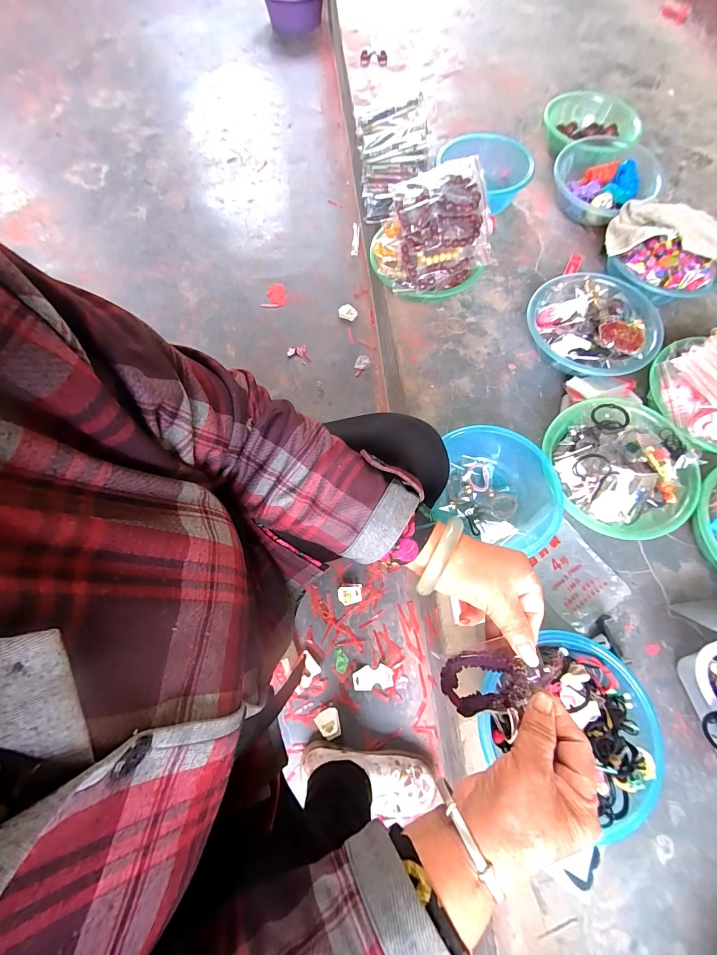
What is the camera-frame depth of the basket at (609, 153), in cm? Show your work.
Opposite edges: (552, 180), (664, 180)
Actual span across the line of sight ≈ 26.1 cm
Span in pixels = 664 − 552 = 112 px
Focal length ≈ 350 px
Distance from the camera = focal length × actual span ÷ span in pixels = 350 × 26.1 ÷ 112 = 81.6 cm
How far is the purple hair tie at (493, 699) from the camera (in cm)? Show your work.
Opposite edges: (440, 684), (528, 684)
Actual span across the line of sight ≈ 7.3 cm
Span in pixels = 528 − 440 = 88 px
Distance from the camera = focal length × actual span ÷ span in pixels = 350 × 7.3 ÷ 88 = 29.0 cm
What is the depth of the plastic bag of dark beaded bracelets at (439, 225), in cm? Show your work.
Opposite edges: (436, 165), (436, 293)
Actual span across the line of sight ≈ 24.5 cm
Span in pixels = 293 − 165 = 128 px
Distance from the camera = focal length × actual span ÷ span in pixels = 350 × 24.5 ÷ 128 = 67.0 cm
